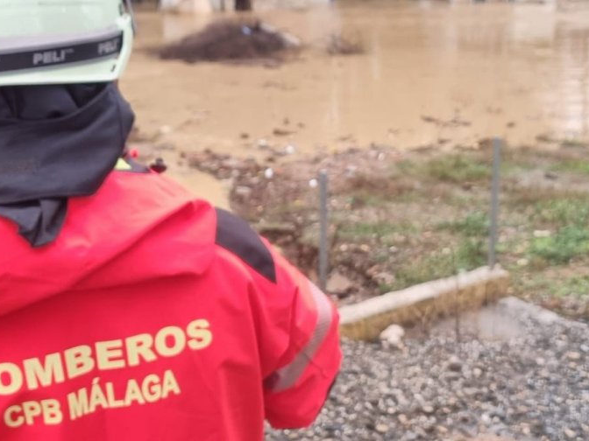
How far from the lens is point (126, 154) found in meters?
1.71

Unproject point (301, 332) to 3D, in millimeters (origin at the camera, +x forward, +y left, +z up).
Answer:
(1696, -13, -192)

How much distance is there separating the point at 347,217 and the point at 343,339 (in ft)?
10.3

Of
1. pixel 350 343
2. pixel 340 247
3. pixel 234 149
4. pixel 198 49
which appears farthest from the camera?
pixel 198 49

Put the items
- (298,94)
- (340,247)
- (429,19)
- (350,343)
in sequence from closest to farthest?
(350,343), (340,247), (298,94), (429,19)

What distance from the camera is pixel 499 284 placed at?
592 cm

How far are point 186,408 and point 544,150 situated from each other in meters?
10.2

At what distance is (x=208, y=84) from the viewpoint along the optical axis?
18.2 meters

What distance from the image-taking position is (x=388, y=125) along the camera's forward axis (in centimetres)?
1436

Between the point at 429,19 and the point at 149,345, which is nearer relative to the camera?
the point at 149,345

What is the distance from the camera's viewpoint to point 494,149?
19.9 feet

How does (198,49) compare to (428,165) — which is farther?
(198,49)

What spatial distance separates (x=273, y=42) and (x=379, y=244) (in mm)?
15593

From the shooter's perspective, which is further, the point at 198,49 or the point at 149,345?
the point at 198,49

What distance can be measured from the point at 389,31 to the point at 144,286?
90.1ft

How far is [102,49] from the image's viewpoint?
1.54 metres

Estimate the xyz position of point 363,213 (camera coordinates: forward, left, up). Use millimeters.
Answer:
(8349, -587, 56)

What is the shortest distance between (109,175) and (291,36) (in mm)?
22882

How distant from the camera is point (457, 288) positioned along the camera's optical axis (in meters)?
5.73

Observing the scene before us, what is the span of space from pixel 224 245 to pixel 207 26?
24079 mm

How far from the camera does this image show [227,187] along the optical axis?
34.1 ft

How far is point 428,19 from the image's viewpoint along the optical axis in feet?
105

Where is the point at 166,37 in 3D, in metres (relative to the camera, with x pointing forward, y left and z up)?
(26.22, 3.36, 4.86)
